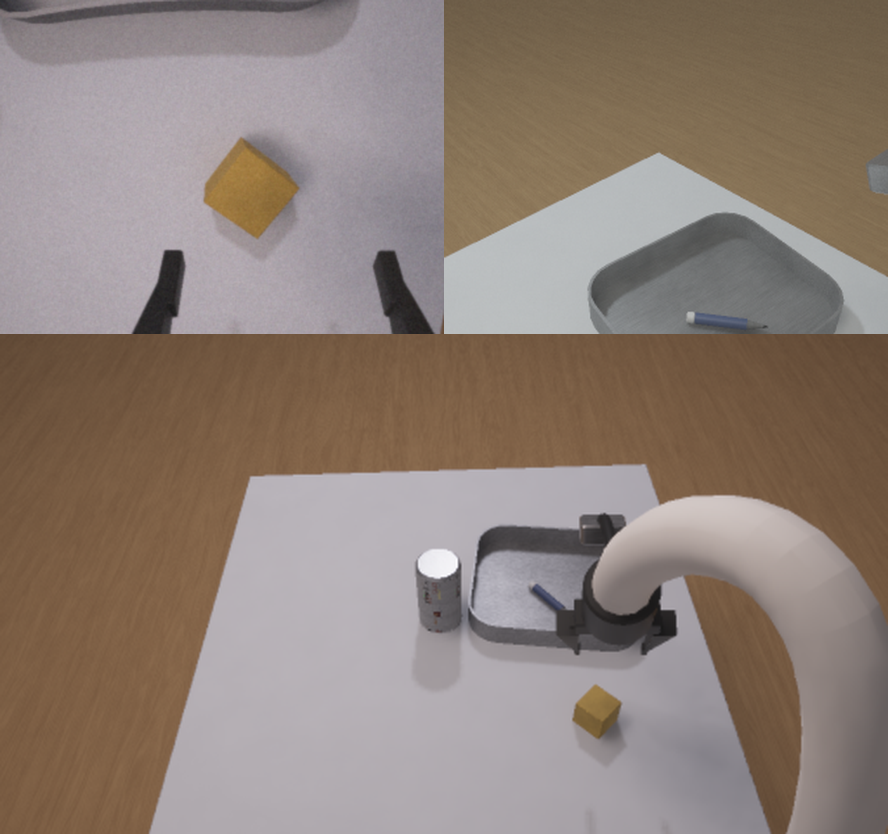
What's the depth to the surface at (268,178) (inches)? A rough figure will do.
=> 9 in
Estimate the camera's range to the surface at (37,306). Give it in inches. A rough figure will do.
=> 12 in
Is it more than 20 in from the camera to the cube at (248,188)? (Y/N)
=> N
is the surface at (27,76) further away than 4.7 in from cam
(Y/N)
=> Y
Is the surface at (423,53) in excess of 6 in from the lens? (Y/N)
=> Y
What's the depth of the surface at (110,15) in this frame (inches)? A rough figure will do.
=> 10 in
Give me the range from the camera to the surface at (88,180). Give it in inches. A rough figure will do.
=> 11 in
